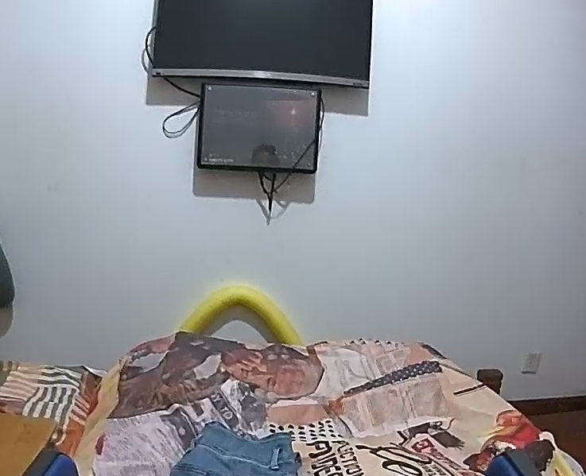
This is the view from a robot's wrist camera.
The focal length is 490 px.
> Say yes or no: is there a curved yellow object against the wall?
Yes, a curved yellow object is against the wall.
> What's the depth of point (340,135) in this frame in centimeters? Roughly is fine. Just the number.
170
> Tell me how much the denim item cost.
I can't tell what the denim item cost from a photo.
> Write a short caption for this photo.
A bed with a printed cover and folded denim sits below two dark screens mounted on a pale wall.
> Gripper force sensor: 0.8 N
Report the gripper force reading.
The gripper force sensor reads 0.8 N.
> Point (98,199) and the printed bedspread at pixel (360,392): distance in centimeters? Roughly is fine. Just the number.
118
